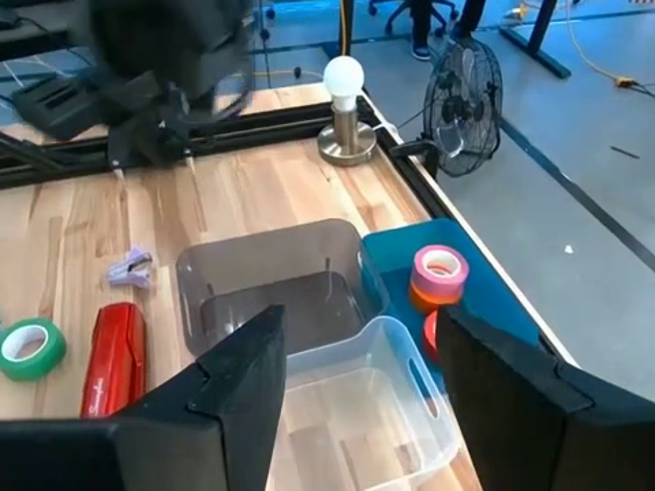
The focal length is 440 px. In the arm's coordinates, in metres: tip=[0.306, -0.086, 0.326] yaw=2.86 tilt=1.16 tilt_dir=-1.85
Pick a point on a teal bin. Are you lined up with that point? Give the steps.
Teal bin: pixel (393, 258)
Going straight down, the gripper lands: below the image
Gap right in the image: about 0.073 m
Gap up in the image: about 0.316 m
Image right, in the arm's axes = (cos(yaw), sin(yaw)) = (cos(2.86), sin(2.86)) = (-0.961, 0.278)
Image up, in the arm's axes = (-sin(yaw), cos(yaw)) = (-0.278, -0.961)
Move = gap right * image right + gap up * image up = 0.073 * (-0.961, 0.278) + 0.316 * (-0.278, -0.961) = (-0.158, -0.283) m
New position = tip + move = (0.306, -0.086) + (-0.158, -0.283) = (0.148, -0.369) m
Distance to move = sqrt((-0.158)^2 + (-0.283)^2) = 0.324 m
Lined up (within 0.02 m)? 0.324 >= 0.02, so no
